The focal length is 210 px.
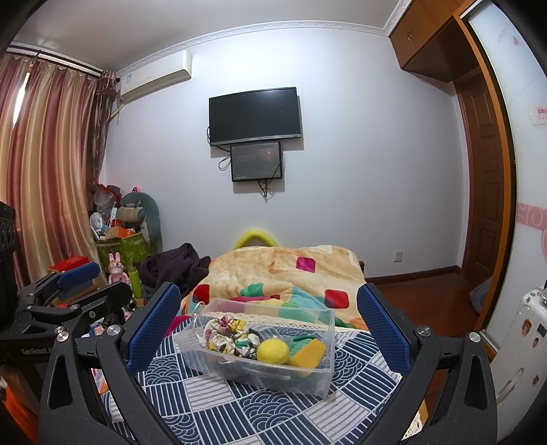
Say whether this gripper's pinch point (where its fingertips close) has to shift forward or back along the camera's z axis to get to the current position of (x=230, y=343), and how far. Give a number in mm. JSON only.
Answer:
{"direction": "forward", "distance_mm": 176}

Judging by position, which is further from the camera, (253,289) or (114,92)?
(114,92)

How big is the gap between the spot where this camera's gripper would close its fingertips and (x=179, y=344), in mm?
270

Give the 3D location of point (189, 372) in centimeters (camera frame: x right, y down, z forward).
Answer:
(-13.9, 25.9, 29.5)

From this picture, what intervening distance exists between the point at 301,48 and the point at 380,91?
79.6cm

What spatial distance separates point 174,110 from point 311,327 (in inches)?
78.96

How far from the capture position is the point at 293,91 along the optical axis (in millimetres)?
1403

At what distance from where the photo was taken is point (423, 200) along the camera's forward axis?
150.4 centimetres

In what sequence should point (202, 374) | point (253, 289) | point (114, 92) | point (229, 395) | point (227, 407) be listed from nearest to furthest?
point (227, 407) < point (229, 395) < point (202, 374) < point (253, 289) < point (114, 92)

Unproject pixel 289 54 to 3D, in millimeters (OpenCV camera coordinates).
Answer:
(196, -1514, 1393)

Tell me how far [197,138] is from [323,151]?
1054mm

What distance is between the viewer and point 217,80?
4.965ft

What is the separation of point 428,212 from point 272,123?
1576 millimetres

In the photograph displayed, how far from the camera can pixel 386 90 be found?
1.350m

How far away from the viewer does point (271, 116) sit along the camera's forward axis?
1.469 m

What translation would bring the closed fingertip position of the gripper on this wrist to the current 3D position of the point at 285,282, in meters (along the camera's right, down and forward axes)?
(0.063, 0.158, 0.600)

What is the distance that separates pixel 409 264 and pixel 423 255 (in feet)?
0.597

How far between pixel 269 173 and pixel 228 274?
0.921 metres

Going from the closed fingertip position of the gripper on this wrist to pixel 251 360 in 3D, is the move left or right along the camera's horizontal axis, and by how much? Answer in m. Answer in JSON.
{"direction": "left", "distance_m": 0.023}

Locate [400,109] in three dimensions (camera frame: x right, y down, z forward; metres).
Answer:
(1.171, -1.035, 1.370)

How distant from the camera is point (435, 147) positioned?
1.384 meters

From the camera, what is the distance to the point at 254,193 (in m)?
1.678

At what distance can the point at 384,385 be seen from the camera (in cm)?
22.5

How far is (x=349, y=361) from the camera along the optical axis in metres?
0.307

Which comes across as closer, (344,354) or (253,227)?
(344,354)

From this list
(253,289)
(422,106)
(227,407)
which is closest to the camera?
(227,407)
